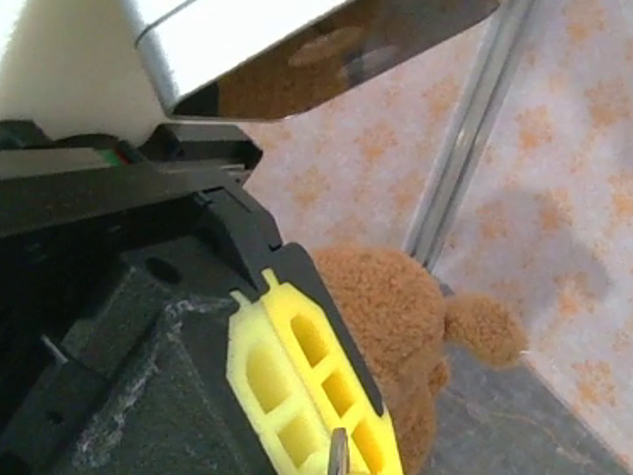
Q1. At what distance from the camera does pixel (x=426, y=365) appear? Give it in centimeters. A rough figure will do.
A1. 43 centimeters.

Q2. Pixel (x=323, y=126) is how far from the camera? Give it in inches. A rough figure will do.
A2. 29 inches.

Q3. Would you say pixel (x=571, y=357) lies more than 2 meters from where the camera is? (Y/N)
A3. N.

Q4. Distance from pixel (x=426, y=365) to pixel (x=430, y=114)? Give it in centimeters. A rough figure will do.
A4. 43 centimeters.

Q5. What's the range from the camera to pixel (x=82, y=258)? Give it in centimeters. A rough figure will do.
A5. 9 centimeters.

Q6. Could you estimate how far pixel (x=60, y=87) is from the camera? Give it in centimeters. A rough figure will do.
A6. 10 centimeters.

